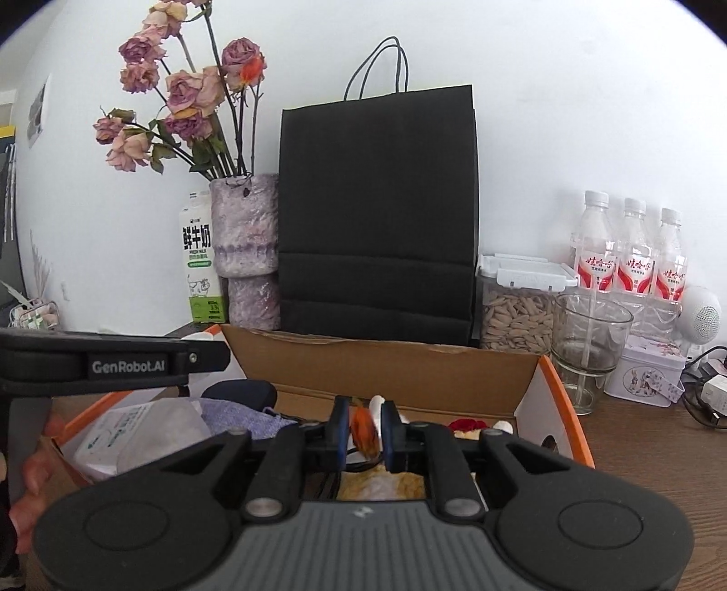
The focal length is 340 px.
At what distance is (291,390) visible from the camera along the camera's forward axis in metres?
0.349

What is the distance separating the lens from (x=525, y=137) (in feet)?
1.201

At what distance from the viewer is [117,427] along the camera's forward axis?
159 mm

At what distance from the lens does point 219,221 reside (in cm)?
44.0

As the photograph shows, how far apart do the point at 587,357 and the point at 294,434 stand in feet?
0.950

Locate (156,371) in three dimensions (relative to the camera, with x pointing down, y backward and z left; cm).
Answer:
(1.7, -11.5, 8.3)

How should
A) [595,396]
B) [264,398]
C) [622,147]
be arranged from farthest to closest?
[622,147] > [595,396] > [264,398]

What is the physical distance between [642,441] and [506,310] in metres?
0.210

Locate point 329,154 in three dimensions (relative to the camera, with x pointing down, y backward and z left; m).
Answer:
(-0.213, -0.372, 0.043)

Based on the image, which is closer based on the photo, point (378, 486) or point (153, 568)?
point (153, 568)

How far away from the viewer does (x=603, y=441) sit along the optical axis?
24.8cm

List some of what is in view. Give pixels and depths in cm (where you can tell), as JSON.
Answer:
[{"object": "white paper packet", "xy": [136, 432], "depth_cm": 15.0}, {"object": "small dried orange flower bud", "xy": [365, 430]}, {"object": "lilac woven cloth", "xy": [236, 416], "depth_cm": 22.1}]

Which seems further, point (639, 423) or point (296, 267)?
point (296, 267)

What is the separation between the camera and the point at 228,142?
1.429ft

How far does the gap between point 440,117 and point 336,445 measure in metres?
0.344

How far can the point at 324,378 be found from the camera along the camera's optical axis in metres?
0.334

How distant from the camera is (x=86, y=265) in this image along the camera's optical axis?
905mm

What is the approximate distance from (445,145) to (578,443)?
303 millimetres
